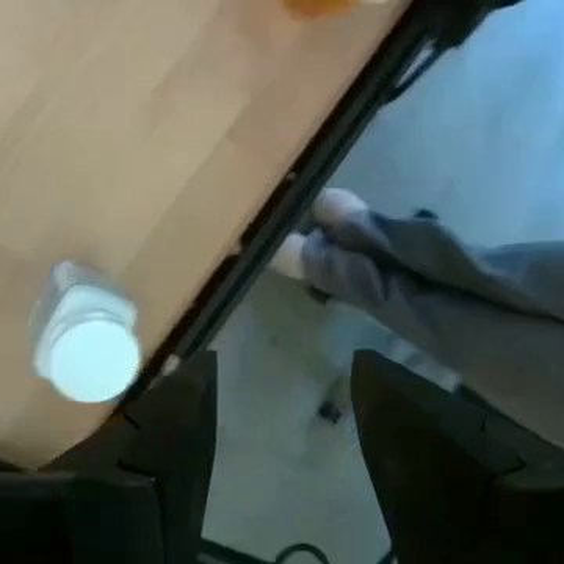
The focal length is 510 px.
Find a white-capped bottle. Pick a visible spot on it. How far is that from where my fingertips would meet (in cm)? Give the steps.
Where the fingertips would meet: at (277, 374), depth ≈ 11.0 cm
White-capped bottle: at (88, 339), depth ≈ 21.8 cm
Ahead = object depth − fingertip depth = 21.8 − 11.0 = 10.8 cm
Right of the fingertips ≈ -7.1 cm
Down from the fingertips ≈ 0.4 cm
Total distance = √(ahead² + right² + down²) = √(10.8² + (-7.1)² + 0.4²) = 12.9 cm
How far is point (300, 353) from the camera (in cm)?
145.9
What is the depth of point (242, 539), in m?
1.607
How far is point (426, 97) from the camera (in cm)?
132.3
